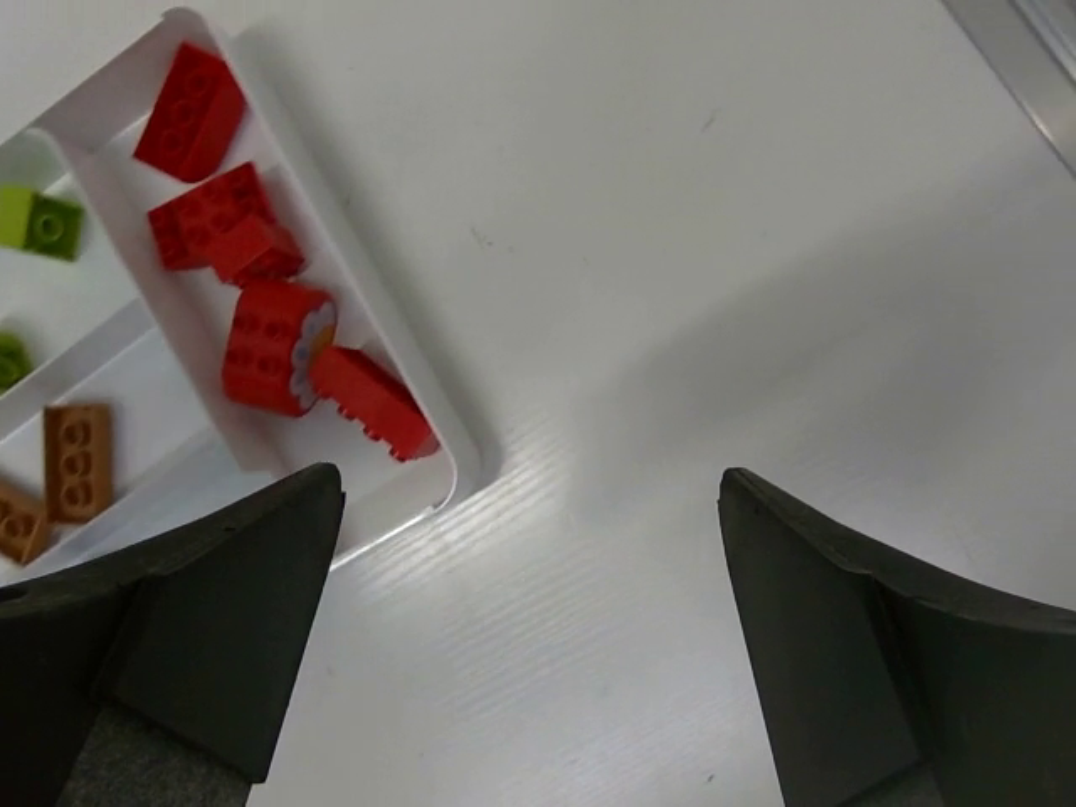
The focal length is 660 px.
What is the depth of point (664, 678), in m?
0.310
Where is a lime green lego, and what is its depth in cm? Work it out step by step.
Location: (42, 226)
Endpoints: (31, 252), (44, 196)
Size in the image = sqrt((44 - 31)**2 + (252 - 196)**2) = 57 px
Actual size ~ 2.9 cm
Distance from the camera = focal length * actual size / size in the image = 660 * 2.9 / 57 = 33.6 cm
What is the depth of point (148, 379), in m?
0.349
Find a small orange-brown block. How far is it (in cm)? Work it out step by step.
Location: (76, 429)
Endpoints: (46, 464), (111, 464)
Size in the image = 111 - 46 = 65 px
Actual size ~ 3.4 cm
Distance from the camera = focal length * actual size / size in the image = 660 * 3.4 / 65 = 34.5 cm
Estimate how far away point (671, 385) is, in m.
0.311
